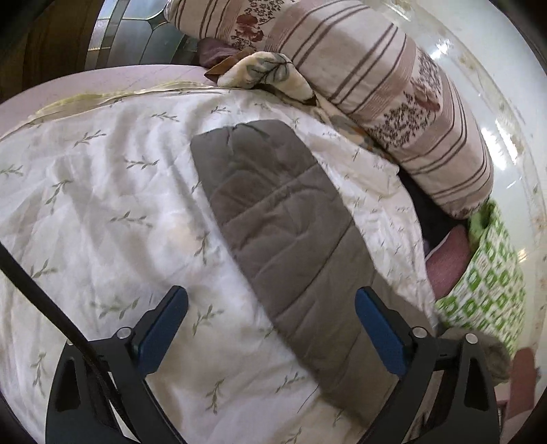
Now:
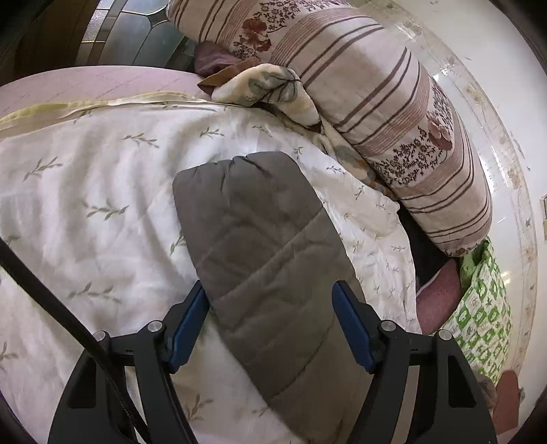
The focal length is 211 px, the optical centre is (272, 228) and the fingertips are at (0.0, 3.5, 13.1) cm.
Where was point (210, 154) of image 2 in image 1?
[219, 125]
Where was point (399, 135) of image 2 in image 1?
[387, 101]
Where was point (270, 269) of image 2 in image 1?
[269, 203]
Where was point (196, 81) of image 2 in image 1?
[203, 72]
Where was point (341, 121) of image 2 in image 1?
[333, 93]
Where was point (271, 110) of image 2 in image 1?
[271, 90]
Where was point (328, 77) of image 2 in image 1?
[316, 57]
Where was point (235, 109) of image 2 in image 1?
[238, 91]
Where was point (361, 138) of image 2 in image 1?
[353, 107]
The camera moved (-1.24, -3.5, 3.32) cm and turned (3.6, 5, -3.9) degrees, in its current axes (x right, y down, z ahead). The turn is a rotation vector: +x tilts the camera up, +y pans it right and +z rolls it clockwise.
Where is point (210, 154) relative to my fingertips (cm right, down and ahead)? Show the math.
Same point in image 1: (219, 125)
Lens distortion: too large to triangulate
Depth ~ 15.6 cm
Right of the camera ~ -5.0 cm
Down from the camera ~ -5.9 cm
From the fingertips = (right, down, depth) - fingertips = (-5.0, -5.9, 15.6) - (0.0, 3.5, 13.1) = (-5.0, -9.4, 2.5) cm
Would the fingertips close on that exact spot? no
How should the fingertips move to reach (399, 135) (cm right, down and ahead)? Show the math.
Same point in image 1: (387, 101)
Lens distortion: too large to triangulate
Depth ~ 23.3 cm
Right of the camera ~ 17.7 cm
Down from the camera ~ -12.9 cm
From the fingertips = (right, down, depth) - fingertips = (17.7, -12.9, 23.3) - (0.0, 3.5, 13.1) = (17.7, -16.4, 10.2) cm
Would the fingertips close on that exact spot? no
